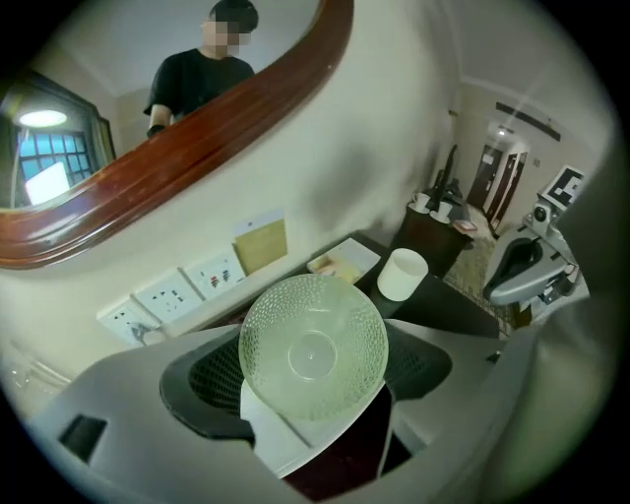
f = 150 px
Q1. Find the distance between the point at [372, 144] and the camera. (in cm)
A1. 35.2 cm

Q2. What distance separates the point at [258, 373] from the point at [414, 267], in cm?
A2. 34.5 cm

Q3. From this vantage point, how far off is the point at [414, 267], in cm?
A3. 29.0 cm

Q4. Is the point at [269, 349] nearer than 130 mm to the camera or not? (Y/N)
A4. Y

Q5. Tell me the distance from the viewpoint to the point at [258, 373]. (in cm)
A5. 6.6 cm

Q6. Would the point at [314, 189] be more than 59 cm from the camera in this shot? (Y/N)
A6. N

